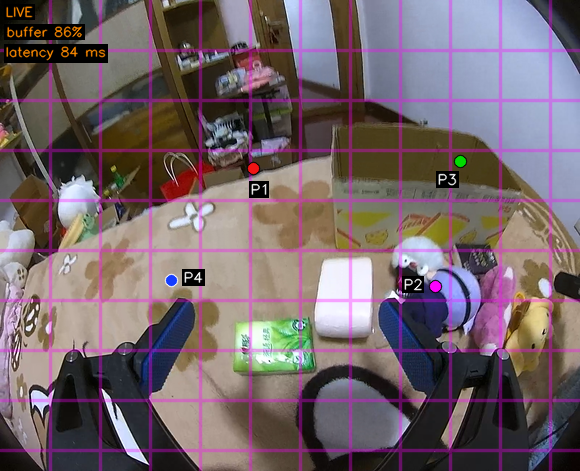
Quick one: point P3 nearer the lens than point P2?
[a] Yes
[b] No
b
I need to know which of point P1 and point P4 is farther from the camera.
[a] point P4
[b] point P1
b
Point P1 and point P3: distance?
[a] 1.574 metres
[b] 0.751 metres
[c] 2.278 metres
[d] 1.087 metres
d
